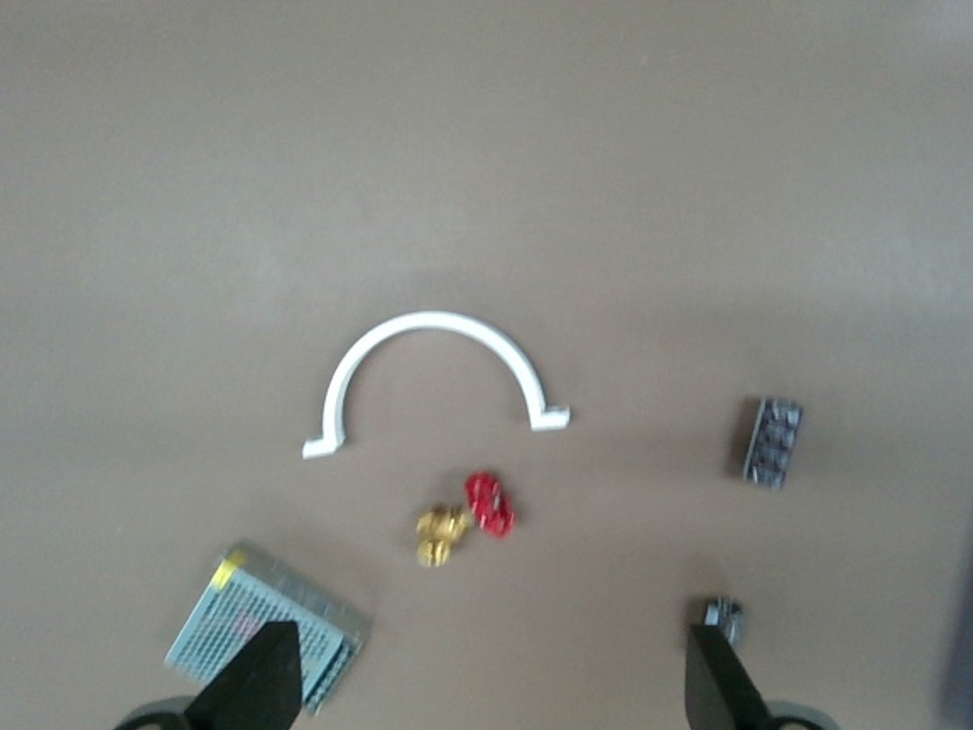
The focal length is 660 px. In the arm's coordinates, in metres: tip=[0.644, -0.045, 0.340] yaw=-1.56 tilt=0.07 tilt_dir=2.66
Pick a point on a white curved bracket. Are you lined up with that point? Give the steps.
White curved bracket: at (546, 418)
Where the gripper would land: (535, 428)
Offset right in the picture ≈ 0.009 m
Offset up in the picture ≈ 0.011 m
Picture right, in the arm's axes = (cos(yaw), sin(yaw)) = (cos(-1.56), sin(-1.56)) = (0.011, -1.000)
Picture up, in the arm's axes = (-sin(yaw), cos(yaw)) = (1.000, 0.011)
Move = offset right · picture right + offset up · picture up = 0.009 · (0.011, -1.000) + 0.011 · (1.000, 0.011) = (0.011, -0.009) m
New position = tip + move = (0.644, -0.045) + (0.011, -0.009) = (0.655, -0.054) m
Length of the move = √(0.011² + (-0.009)²) = 0.014 m
Lined up (within 0.02 m)? 0.014 < 0.02, so yes
